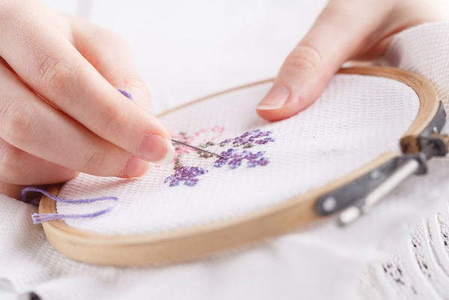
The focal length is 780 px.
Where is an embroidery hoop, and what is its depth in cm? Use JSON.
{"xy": [233, 226], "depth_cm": 25.5}
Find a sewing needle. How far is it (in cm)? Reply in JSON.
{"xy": [197, 148], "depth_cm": 33.0}
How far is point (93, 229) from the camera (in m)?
0.281
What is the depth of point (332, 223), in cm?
26.0
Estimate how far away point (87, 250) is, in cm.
27.5
